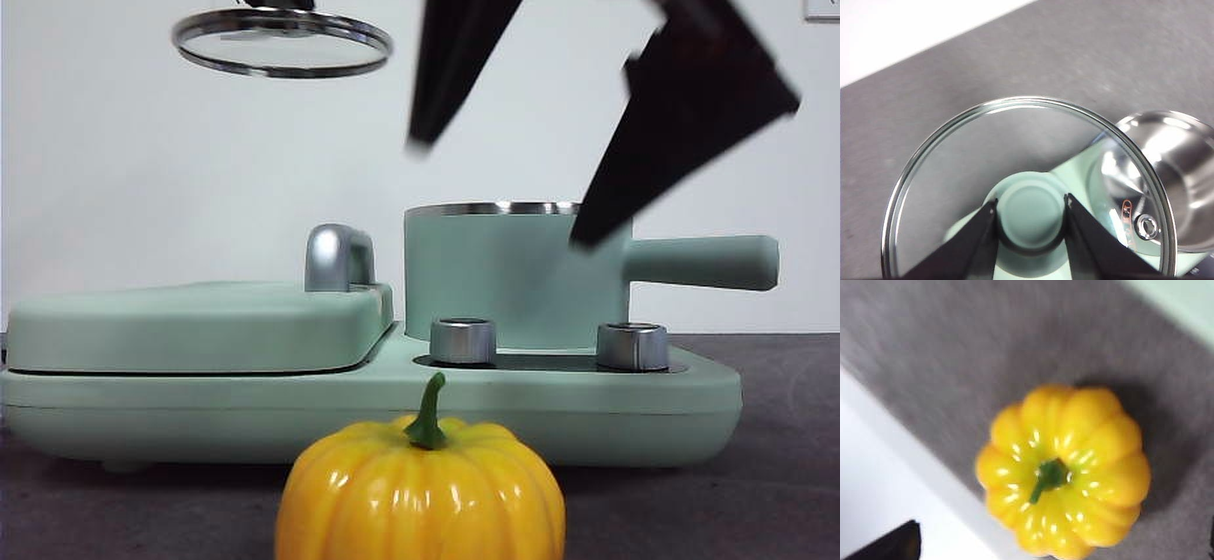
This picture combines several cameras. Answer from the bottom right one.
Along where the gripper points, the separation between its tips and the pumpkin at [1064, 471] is 0.074 m.
